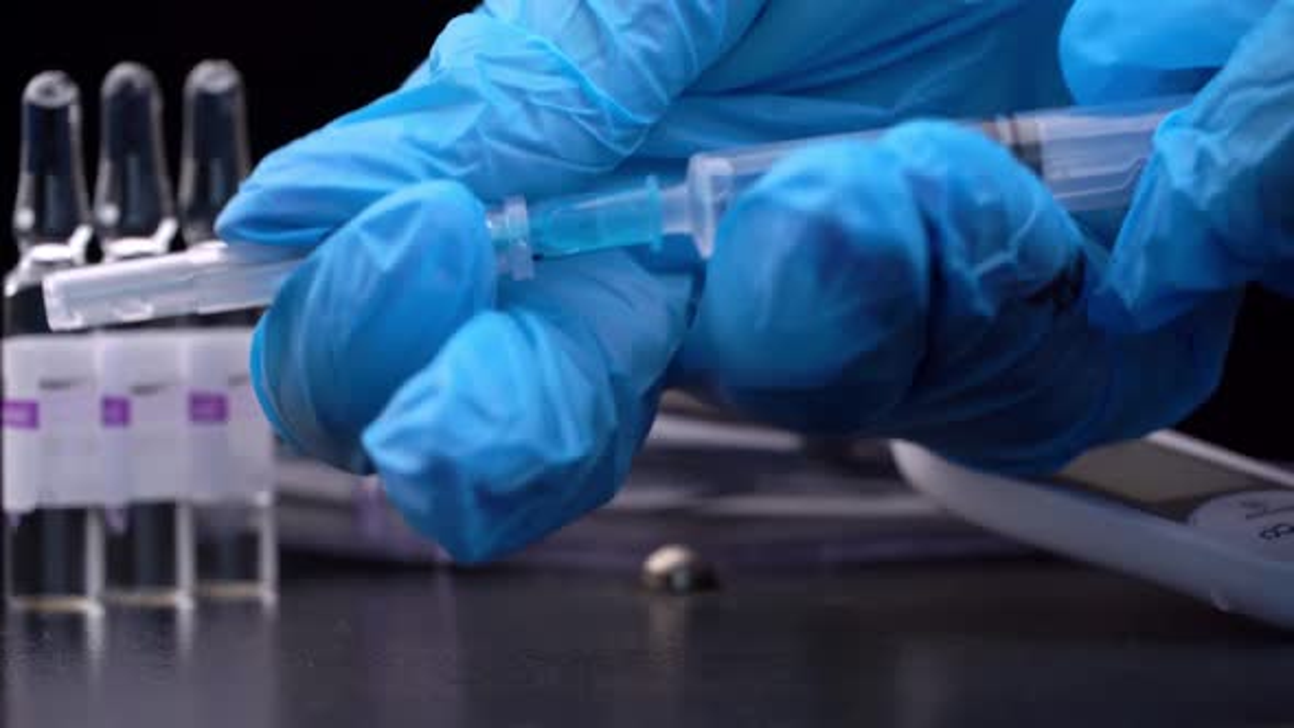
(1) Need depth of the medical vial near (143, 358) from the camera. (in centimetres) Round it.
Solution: 40 cm
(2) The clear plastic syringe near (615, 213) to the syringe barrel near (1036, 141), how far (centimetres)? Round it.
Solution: 4 cm
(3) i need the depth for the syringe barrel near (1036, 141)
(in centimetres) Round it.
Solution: 29 cm
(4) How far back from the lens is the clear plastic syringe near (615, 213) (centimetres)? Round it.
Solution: 28 cm
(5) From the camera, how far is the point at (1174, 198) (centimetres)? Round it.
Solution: 28 cm
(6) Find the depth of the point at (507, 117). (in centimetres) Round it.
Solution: 28 cm
